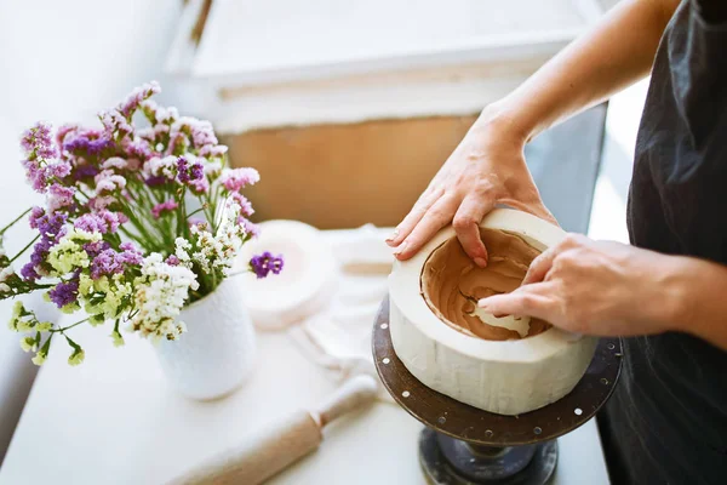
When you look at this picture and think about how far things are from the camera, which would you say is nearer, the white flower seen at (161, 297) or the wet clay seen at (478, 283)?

white flower

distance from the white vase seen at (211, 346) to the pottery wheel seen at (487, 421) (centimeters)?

34.6

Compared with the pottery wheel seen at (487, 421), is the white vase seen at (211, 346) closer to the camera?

No

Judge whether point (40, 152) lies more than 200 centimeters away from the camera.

No

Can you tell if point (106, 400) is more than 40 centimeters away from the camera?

Yes

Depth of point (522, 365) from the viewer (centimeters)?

73.3

